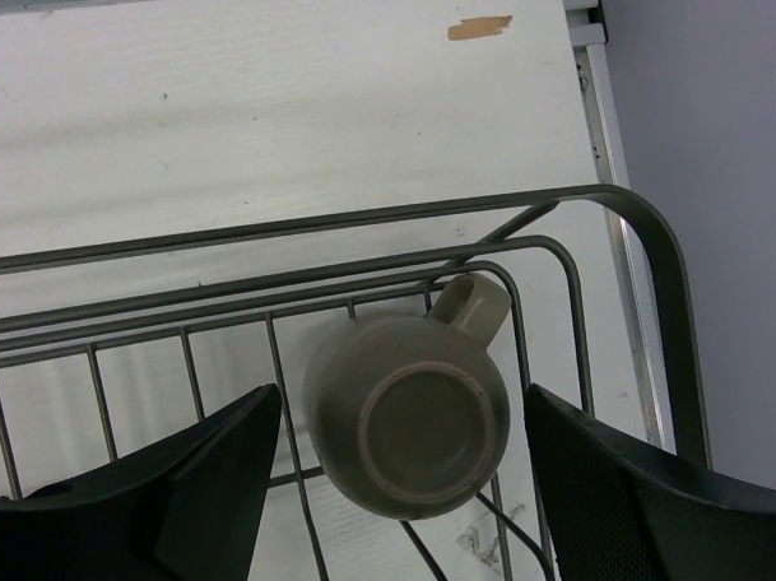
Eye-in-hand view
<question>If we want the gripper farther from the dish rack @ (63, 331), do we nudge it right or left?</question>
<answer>right</answer>
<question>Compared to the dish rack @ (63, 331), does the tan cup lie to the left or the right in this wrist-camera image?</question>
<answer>right</answer>
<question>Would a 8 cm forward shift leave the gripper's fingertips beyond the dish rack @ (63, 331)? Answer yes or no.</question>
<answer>yes</answer>
